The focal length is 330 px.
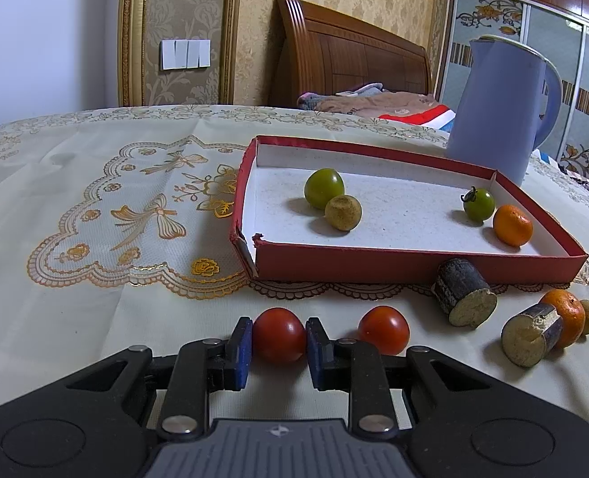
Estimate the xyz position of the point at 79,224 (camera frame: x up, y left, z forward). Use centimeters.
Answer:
(1.2, 17.1, 22.9)

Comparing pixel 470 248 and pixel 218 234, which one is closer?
pixel 218 234

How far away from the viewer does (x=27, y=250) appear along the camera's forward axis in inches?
7.51

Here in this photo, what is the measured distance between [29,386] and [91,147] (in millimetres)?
346

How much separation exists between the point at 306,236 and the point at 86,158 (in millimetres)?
285

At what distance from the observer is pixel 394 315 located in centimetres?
16.4

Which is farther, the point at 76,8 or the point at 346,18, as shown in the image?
the point at 346,18

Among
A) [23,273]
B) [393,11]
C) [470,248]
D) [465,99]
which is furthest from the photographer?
[393,11]

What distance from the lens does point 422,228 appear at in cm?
28.3

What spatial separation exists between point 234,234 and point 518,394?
6.09 inches

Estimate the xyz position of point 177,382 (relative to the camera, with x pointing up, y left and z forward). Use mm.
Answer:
(-36, 29, 75)

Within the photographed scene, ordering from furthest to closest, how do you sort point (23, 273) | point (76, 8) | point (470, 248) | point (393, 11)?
point (393, 11)
point (76, 8)
point (470, 248)
point (23, 273)

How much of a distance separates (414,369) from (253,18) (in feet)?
4.083

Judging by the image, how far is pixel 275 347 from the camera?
140mm

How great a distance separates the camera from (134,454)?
1.81 inches

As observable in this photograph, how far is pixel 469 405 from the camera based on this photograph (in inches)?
2.41

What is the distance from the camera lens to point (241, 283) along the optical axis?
200 millimetres

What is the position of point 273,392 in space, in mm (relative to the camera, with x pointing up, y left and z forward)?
(-69, 9, 140)

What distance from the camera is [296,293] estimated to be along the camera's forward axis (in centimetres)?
19.8

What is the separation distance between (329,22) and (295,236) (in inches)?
53.86

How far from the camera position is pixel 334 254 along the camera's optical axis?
0.617 ft

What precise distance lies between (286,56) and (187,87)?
17.37 inches

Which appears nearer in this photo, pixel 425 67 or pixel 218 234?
pixel 218 234
